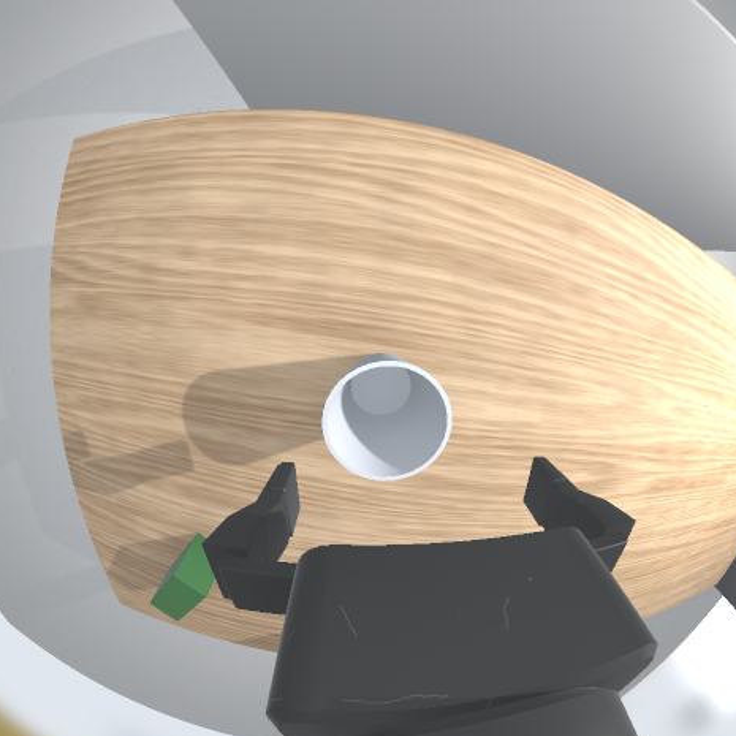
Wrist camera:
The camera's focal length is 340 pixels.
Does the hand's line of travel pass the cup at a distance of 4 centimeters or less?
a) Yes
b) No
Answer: a
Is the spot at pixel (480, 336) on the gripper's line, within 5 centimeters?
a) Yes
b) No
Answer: b
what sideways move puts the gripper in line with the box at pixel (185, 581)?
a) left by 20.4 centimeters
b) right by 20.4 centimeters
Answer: a
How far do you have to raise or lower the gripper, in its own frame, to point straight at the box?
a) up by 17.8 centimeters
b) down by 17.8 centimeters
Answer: b
